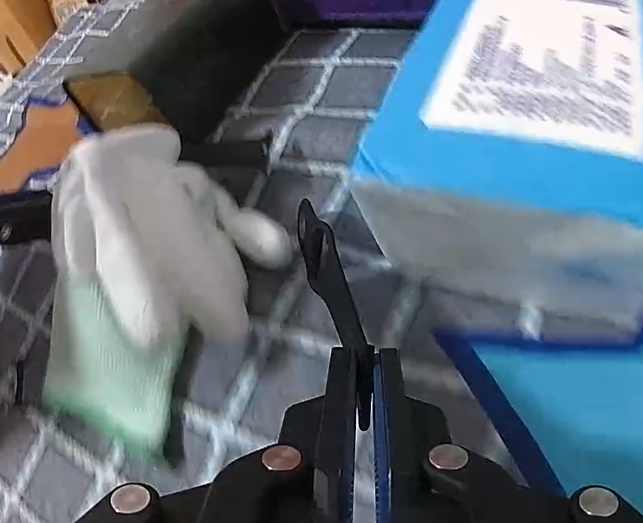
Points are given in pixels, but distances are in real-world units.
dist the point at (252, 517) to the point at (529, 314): 4.5 in.
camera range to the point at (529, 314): 5.7 in.
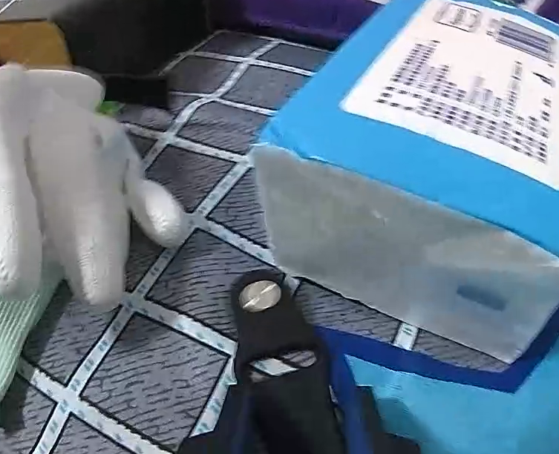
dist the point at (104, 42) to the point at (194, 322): 6.1 in.
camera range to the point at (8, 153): 4.6 in.
